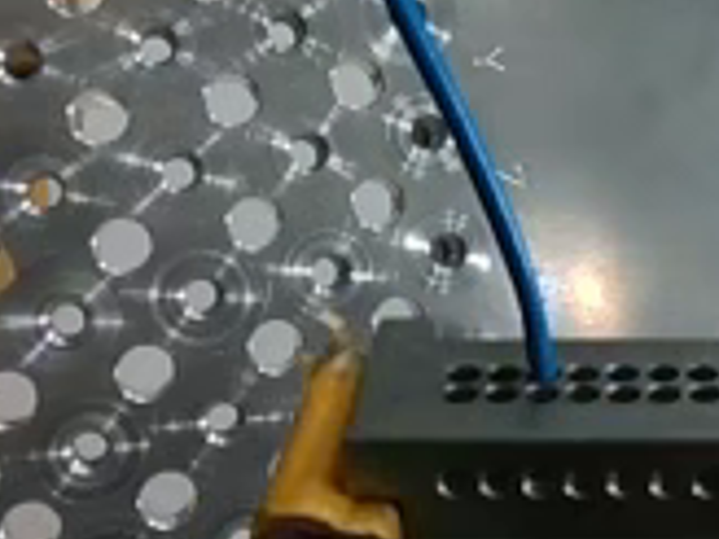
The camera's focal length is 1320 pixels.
The spot at pixel (x=54, y=449) is at a depth of 0.211 metres.
The spot at pixel (x=190, y=173) is at a depth of 0.214 metres.
The spot at pixel (x=466, y=67) is at a depth of 0.221 metres.
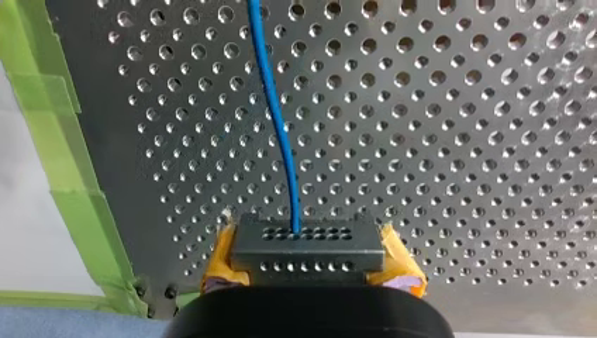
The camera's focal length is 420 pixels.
The spot at pixel (x=406, y=158) is at a depth of 0.283 metres.
The spot at pixel (x=473, y=226) is at a depth of 0.312 metres.
The spot at pixel (x=64, y=16) is at a depth of 0.249 metres.
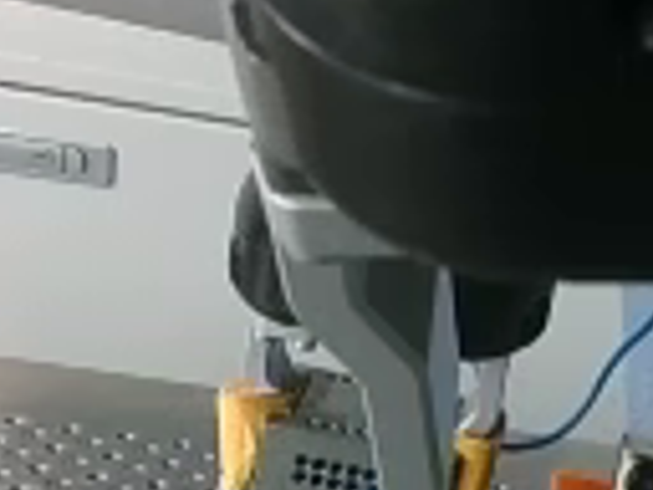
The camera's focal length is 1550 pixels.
The spot at pixel (x=130, y=293) is at a depth of 1.099 metres.
The spot at pixel (x=28, y=43) is at a depth of 1.114 metres.
The spot at pixel (x=262, y=288) is at a depth of 0.345 metres.
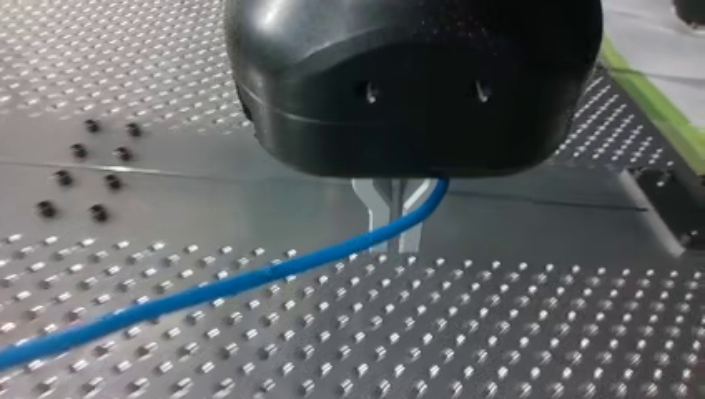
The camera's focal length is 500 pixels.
The spot at pixel (x=93, y=203) is at a depth of 0.324 metres.
The spot at pixel (x=60, y=187) is at a depth of 0.329 metres.
The spot at pixel (x=15, y=73) is at a depth of 0.410 metres.
